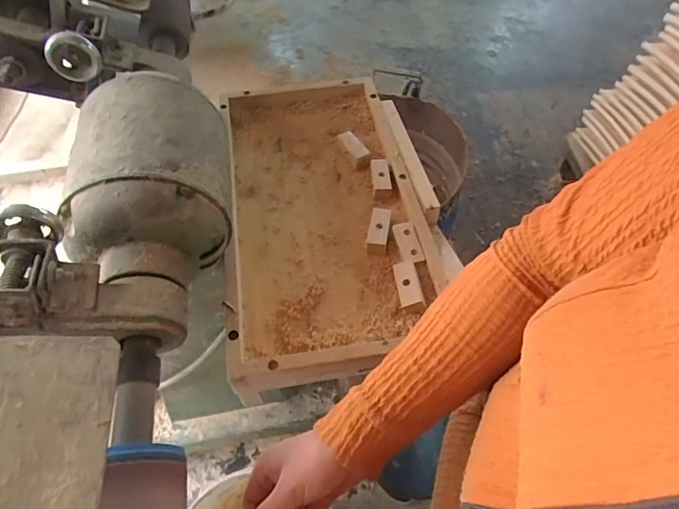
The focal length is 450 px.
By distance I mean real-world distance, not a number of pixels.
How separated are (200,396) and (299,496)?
0.586m

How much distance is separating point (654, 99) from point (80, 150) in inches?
60.21

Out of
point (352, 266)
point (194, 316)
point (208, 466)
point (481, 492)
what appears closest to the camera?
point (481, 492)

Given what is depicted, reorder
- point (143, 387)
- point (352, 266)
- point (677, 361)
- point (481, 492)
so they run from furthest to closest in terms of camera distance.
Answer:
point (352, 266) > point (143, 387) > point (481, 492) > point (677, 361)

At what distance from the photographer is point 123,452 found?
34.5 cm

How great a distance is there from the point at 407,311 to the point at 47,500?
38.4 centimetres

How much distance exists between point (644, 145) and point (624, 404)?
0.527ft

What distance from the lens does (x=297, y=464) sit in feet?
1.221

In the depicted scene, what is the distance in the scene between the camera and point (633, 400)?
0.187 meters

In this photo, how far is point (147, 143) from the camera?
46.0 centimetres

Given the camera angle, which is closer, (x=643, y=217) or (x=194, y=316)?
(x=643, y=217)

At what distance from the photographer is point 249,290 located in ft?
1.878

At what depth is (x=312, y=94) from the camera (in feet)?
2.541

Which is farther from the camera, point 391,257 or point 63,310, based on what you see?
point 391,257

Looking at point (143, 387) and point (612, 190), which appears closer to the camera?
point (612, 190)

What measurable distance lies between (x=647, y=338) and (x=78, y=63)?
620mm

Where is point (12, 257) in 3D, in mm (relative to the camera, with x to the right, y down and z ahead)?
(-274, 2, 372)

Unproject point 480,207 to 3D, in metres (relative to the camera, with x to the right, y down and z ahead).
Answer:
(0.506, -0.171, 1.656)

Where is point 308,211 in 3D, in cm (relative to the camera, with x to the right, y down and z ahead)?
(-4.5, -6.3, 64.3)

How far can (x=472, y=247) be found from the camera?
5.185 feet

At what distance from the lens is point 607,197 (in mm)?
288

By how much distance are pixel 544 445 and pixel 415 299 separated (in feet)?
1.048

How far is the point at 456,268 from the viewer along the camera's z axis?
550 millimetres
